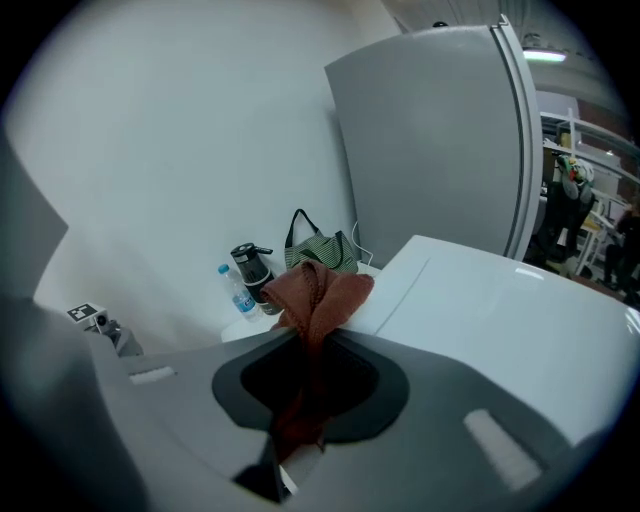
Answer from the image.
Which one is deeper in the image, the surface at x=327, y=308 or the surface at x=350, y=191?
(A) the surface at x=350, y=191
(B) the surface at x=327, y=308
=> A
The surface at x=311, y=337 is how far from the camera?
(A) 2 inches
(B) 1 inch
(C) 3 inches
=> C
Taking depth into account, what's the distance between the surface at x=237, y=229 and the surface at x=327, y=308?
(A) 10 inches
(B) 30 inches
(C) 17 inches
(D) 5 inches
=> C
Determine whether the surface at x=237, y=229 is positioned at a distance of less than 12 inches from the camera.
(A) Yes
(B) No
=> B
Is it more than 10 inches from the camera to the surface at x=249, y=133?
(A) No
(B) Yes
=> B
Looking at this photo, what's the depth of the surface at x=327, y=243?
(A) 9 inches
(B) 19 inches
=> B
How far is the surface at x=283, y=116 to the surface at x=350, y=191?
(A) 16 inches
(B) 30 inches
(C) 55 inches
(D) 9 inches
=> A
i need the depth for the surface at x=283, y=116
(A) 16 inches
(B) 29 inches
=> A
